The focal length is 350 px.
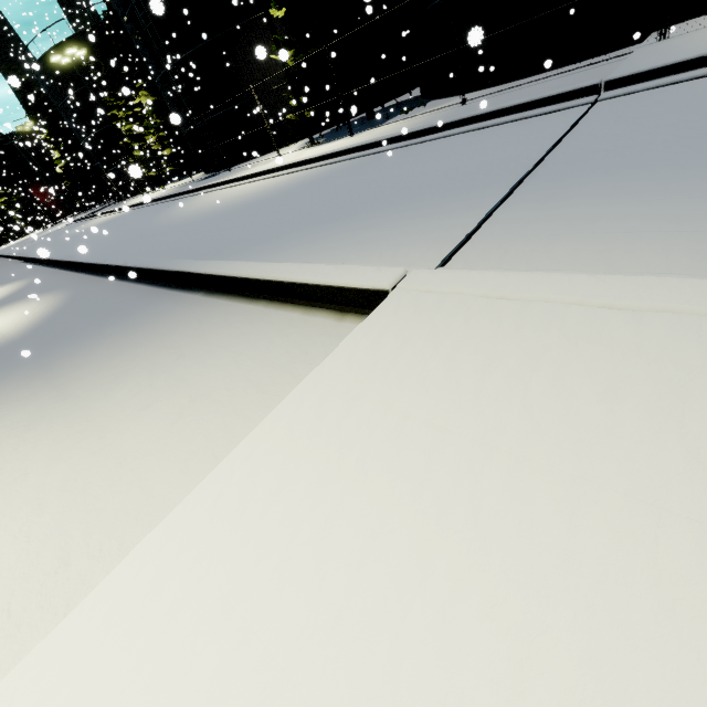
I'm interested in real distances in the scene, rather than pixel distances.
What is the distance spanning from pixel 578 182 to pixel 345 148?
9.23 metres

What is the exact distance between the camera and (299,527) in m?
1.75

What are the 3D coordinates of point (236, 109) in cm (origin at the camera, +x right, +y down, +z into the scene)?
(-716, -1497, 2172)

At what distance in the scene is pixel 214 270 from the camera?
5.66m

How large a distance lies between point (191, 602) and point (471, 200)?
5.47 m

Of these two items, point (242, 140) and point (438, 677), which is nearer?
point (438, 677)

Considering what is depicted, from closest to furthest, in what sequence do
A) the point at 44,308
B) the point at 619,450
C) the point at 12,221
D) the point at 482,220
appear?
the point at 619,450, the point at 482,220, the point at 44,308, the point at 12,221

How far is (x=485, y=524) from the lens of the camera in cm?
149

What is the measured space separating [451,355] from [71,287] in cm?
1341

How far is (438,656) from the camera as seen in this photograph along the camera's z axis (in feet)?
3.99

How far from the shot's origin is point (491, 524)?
1483 millimetres

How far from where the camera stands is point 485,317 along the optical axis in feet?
8.38

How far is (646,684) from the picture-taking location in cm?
103

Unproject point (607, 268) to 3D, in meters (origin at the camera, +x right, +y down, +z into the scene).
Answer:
(2.12, -0.71, 2.95)

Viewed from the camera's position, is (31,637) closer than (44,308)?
Yes

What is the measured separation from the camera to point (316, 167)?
12508 mm

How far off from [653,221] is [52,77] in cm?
4824

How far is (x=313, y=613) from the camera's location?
1447mm

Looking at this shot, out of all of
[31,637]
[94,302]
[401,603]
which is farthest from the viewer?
[94,302]

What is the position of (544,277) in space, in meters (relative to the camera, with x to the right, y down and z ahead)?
(1.41, -0.56, 2.62)

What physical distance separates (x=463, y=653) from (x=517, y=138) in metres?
8.24

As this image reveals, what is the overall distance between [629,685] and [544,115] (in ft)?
31.5

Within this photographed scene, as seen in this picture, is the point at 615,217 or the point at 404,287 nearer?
the point at 404,287
